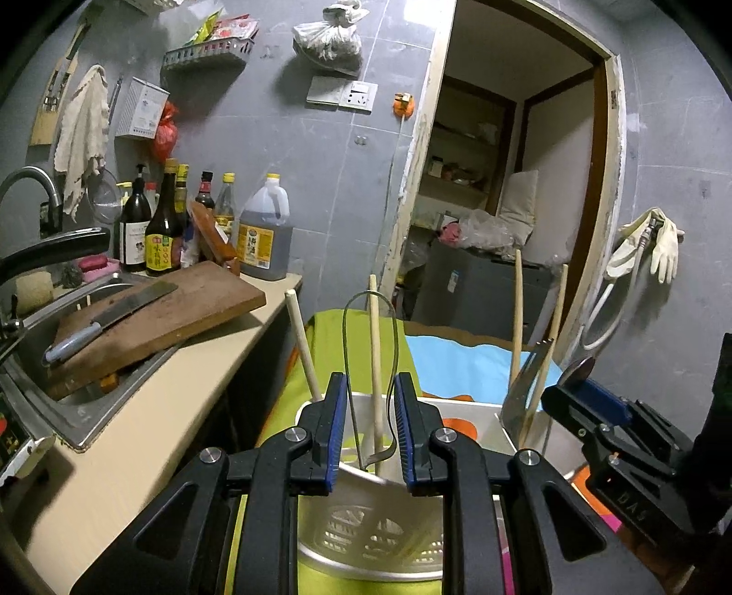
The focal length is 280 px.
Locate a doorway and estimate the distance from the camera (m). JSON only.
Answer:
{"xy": [512, 183], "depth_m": 1.517}

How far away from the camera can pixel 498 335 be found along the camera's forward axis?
123.1 centimetres

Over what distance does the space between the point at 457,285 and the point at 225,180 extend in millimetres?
978

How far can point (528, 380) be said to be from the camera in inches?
5.75

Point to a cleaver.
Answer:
(110, 316)

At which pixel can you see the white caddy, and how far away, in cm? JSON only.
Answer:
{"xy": [366, 527], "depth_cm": 10.4}

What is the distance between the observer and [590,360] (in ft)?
0.45

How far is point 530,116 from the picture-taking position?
4.502 feet

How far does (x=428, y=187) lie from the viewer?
1.87 metres

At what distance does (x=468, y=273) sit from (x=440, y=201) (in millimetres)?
1034

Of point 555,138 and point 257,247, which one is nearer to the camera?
point 257,247

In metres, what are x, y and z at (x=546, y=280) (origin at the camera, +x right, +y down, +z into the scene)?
(0.870, -0.138, 1.158)

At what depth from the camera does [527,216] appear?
1.39 metres

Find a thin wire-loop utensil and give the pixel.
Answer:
[368, 330]

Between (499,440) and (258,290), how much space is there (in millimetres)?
380

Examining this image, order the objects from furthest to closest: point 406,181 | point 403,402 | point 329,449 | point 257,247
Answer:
point 406,181, point 257,247, point 403,402, point 329,449

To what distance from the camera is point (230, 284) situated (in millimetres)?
427

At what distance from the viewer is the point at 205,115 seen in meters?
0.55

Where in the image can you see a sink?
[69,412]

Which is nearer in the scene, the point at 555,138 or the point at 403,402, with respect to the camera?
the point at 403,402

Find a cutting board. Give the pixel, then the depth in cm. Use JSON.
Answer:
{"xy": [156, 316], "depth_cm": 32.4}

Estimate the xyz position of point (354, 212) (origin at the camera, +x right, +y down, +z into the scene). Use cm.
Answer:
(-3.3, -24.4, 68.1)

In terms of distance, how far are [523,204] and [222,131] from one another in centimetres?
157.6
